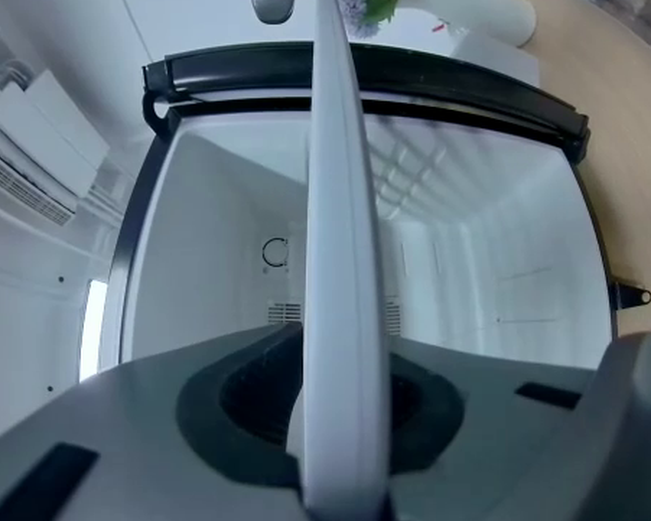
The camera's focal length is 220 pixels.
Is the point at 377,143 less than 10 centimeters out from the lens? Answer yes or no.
no
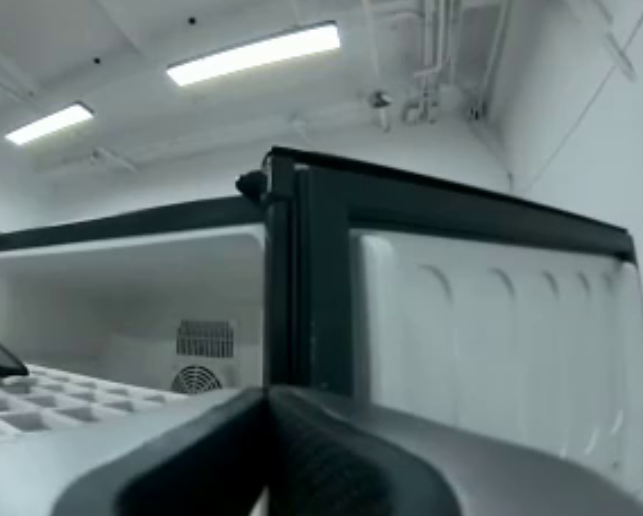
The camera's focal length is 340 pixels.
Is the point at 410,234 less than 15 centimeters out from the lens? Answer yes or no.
no
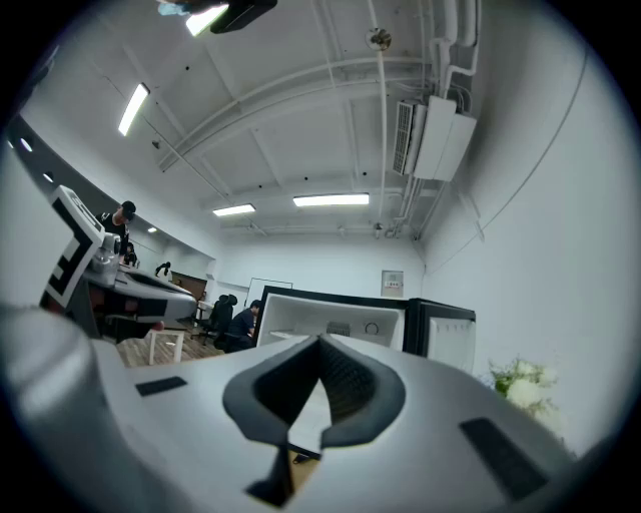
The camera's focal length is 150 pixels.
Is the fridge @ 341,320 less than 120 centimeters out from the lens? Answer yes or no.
yes
